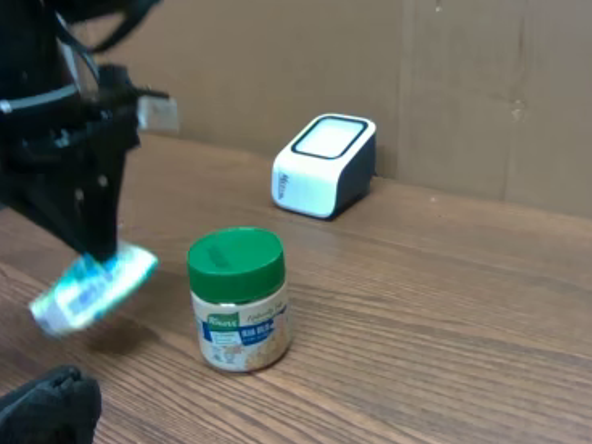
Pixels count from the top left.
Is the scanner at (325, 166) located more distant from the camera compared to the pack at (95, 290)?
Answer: yes
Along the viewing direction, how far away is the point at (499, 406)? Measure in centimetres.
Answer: 33.2
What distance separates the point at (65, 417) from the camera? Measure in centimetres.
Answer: 8.9
